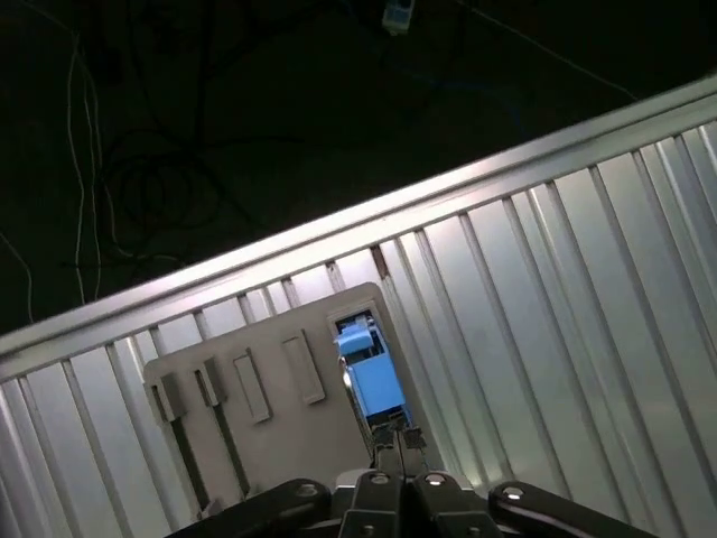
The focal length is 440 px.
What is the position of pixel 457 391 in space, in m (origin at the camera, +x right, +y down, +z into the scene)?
(0.084, 0.099, 0.374)

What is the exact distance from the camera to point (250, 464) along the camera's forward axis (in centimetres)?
36.2

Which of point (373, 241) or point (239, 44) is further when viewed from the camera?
point (239, 44)

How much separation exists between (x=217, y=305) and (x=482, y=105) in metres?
1.08

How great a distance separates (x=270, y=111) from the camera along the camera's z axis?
120.6 cm

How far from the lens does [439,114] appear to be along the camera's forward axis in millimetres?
1217

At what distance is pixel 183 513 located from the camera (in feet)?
1.20

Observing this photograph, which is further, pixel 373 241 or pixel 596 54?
pixel 596 54

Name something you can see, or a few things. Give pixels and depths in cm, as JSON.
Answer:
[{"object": "grey fixture plate", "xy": [287, 433], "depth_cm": 36.2}, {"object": "disk", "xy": [365, 365], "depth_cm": 21.5}]

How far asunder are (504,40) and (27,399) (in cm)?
133.2

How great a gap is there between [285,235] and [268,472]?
0.20 metres

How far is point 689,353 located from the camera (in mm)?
374

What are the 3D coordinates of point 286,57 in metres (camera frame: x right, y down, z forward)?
(-0.197, -0.593, 1.206)

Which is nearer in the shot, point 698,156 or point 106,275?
point 698,156

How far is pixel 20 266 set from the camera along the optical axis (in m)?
1.21

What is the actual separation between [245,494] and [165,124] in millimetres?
1125

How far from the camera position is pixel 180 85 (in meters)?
1.21

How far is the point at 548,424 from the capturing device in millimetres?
372
